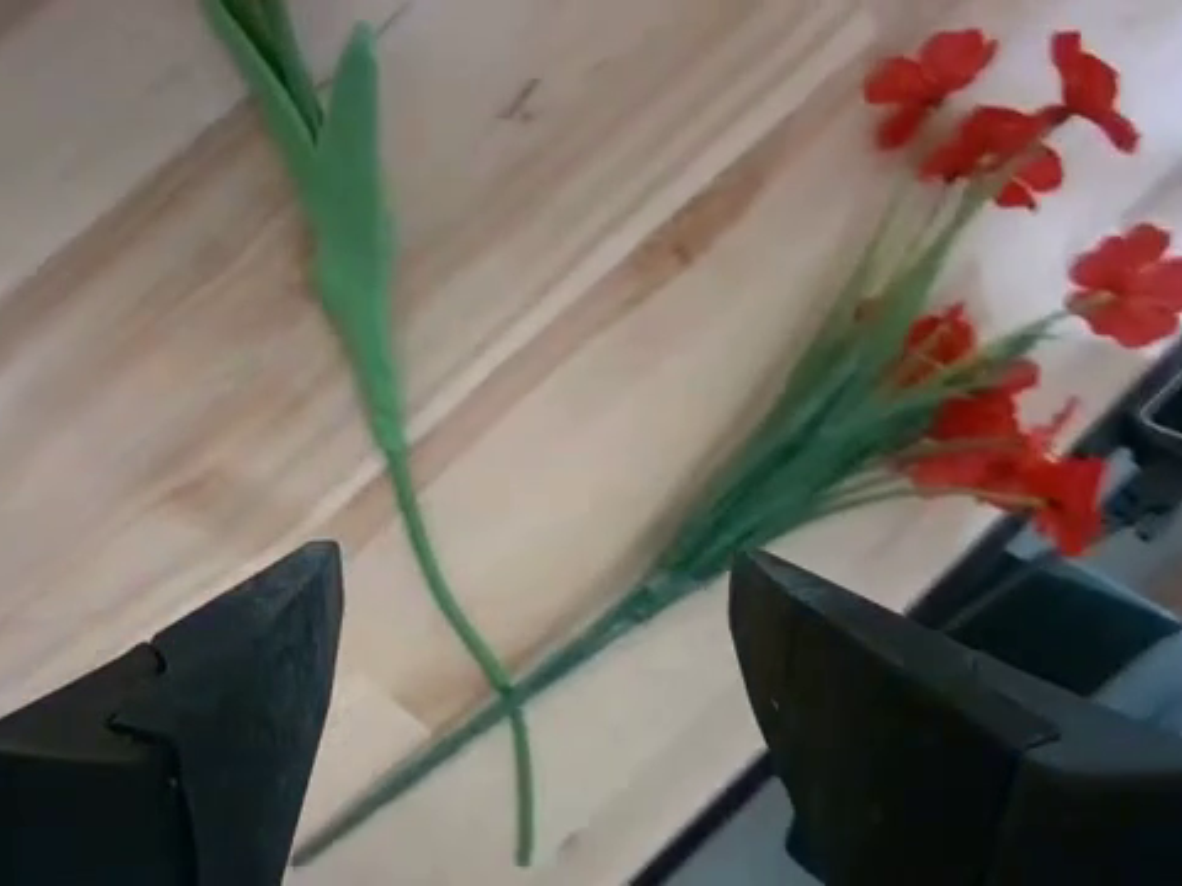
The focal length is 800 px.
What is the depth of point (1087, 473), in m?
0.264
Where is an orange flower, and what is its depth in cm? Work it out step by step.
Location: (1136, 296)
Edges: (1097, 250), (1175, 328)
Size in pixels = √((1175 − 1097)² + (328 − 250)²) = 110 px
Real size ≈ 3.2 cm
Depth = focal length × real size / size in pixels = 800 × 3.2 / 110 = 23.3 cm
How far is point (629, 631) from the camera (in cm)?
27.1
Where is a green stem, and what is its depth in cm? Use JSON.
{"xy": [397, 456], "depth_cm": 20.8}
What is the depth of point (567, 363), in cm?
22.0
